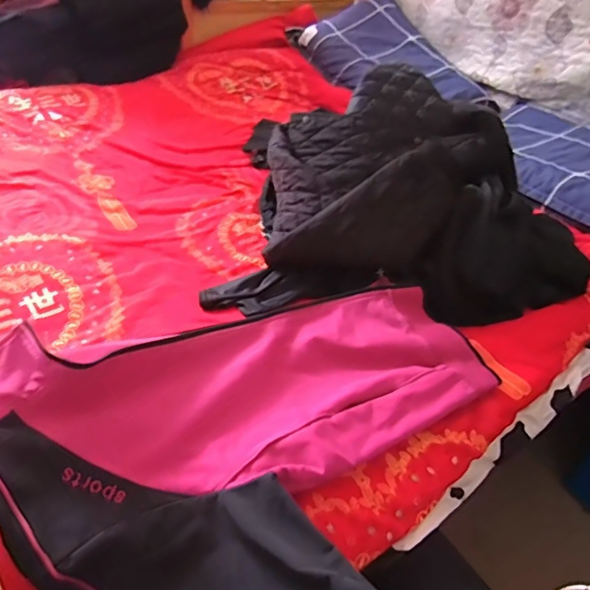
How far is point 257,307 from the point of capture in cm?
76.6

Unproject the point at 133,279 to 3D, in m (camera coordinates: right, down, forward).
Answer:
(-0.271, -0.025, 0.838)

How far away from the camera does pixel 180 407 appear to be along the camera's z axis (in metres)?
0.560

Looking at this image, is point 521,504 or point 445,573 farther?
point 521,504

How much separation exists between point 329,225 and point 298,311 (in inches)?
6.01

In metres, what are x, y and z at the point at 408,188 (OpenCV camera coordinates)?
(0.171, -0.161, 0.766)

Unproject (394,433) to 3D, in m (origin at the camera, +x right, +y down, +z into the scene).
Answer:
(0.117, 0.163, 0.595)

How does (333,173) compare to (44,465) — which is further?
(333,173)

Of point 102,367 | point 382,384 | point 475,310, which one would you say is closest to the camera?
point 102,367

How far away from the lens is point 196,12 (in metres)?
1.393

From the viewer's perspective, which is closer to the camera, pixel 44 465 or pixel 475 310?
pixel 44 465

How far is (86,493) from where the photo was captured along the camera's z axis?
46.9cm

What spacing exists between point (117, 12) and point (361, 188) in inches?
36.93

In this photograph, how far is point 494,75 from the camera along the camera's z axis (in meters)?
1.427

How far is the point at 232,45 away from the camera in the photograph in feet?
4.924

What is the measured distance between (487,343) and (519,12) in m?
1.044

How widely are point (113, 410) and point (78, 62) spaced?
112.3 centimetres

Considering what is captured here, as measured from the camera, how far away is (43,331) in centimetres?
73.8

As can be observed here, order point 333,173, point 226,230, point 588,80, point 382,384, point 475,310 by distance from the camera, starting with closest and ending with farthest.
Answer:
1. point 382,384
2. point 475,310
3. point 333,173
4. point 226,230
5. point 588,80

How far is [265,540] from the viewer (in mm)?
446

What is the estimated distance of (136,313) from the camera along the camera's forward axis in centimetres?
77.4

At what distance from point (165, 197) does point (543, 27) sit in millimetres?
1047

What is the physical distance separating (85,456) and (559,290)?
0.741m
